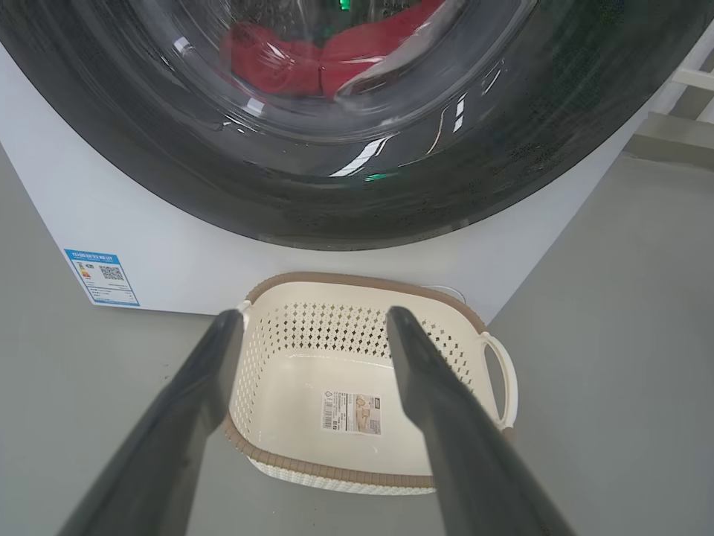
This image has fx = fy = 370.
What's the z-distance of the clothes at column 285, row 64 from the camera? -> 34.2 centimeters or so.
Which one is more in the foreground, the washing machine door at column 315, row 200 or the spot at column 709, row 407? -> That would be the washing machine door at column 315, row 200.
How far is the clothes at column 285, row 64 away from the washing machine door at column 315, row 200? -> The distance is about 14.3 centimeters.
Quick one: the spot at column 457, row 53 or the white washing machine at column 189, row 257, which is farther out from the camera? -> The white washing machine at column 189, row 257 is farther.
Can you tell me whether the spot at column 690, row 124 or the spot at column 440, row 303 is closer to the camera? -> The spot at column 440, row 303 sits closer.
Roughly how far is the spot at column 482, row 59 from the white washing machine at column 189, row 257 in the actual scene? -> It's about 36.8 centimeters.
Tell me the distance between the camera and the spot at column 482, row 59. -> About 29.6 centimeters.
